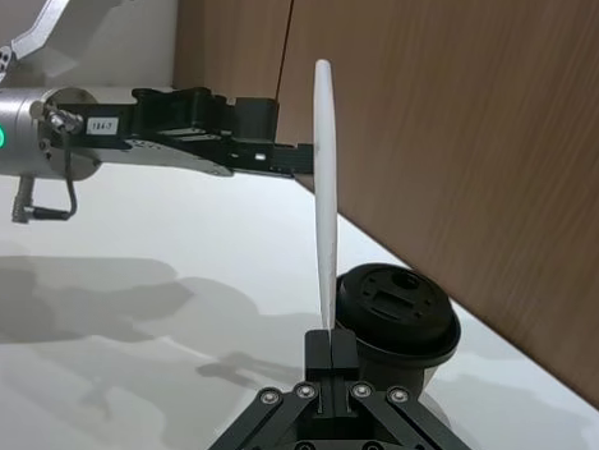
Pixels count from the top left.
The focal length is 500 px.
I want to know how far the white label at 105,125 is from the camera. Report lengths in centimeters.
It's 27.6 cm away.
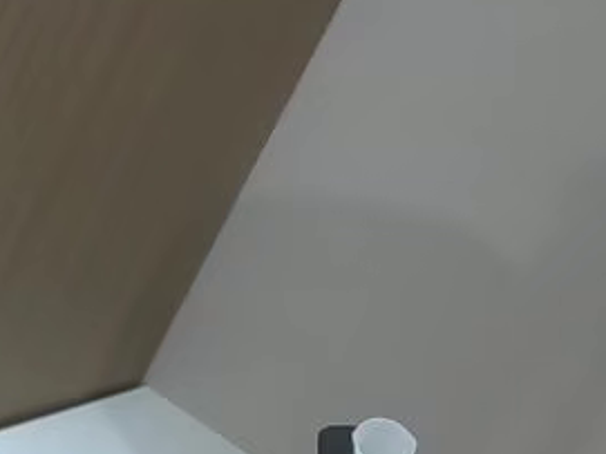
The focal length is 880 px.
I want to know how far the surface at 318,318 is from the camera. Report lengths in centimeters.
It's 77.5 cm away.
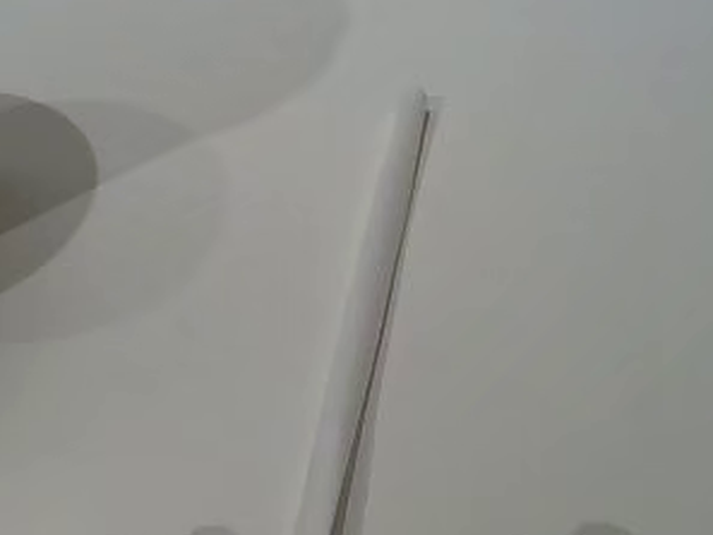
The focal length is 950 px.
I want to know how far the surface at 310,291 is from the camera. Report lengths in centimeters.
It's 23.3 cm away.
